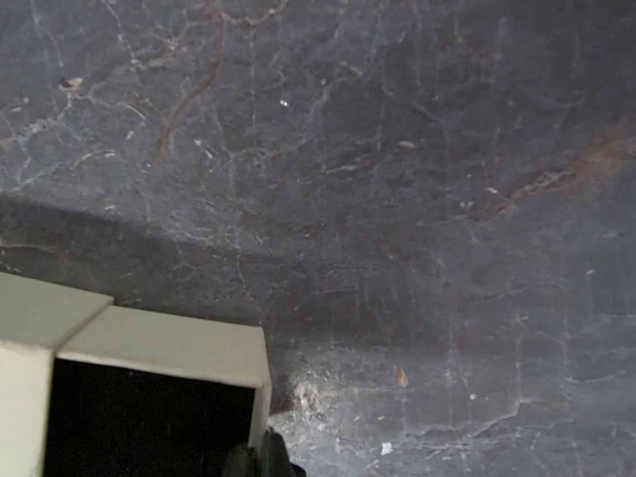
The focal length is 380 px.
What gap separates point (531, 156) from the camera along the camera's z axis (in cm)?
12.1

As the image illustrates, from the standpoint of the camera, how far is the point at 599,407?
0.138 m

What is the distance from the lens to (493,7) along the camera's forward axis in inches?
4.46

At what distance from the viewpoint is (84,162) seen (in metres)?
0.102

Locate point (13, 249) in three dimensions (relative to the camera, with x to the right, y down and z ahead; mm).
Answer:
(-95, 3, 103)

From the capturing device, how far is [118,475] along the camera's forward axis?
0.113 meters

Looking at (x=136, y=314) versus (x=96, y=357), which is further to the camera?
(x=136, y=314)

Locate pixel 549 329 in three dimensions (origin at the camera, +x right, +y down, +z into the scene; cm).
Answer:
(7.1, 2.7, 13.1)

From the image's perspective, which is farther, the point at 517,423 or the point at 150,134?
the point at 517,423

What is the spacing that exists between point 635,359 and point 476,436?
2.10 inches

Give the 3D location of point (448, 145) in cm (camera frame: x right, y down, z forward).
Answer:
(3.6, -2.4, 11.7)

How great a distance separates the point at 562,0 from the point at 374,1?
0.049 metres

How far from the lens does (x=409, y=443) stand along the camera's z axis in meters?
0.131

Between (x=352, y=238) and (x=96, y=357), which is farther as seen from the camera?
(x=352, y=238)

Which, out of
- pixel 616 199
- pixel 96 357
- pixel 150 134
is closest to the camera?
pixel 96 357

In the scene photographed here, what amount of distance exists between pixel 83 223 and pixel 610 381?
0.569 feet

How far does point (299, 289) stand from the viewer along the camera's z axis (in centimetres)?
11.8

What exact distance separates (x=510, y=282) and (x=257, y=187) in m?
0.082

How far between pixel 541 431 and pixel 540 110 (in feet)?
0.313

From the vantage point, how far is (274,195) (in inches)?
4.41

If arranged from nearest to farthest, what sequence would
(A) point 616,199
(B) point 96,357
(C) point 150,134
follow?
(B) point 96,357 → (C) point 150,134 → (A) point 616,199

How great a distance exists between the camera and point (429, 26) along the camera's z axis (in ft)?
0.366
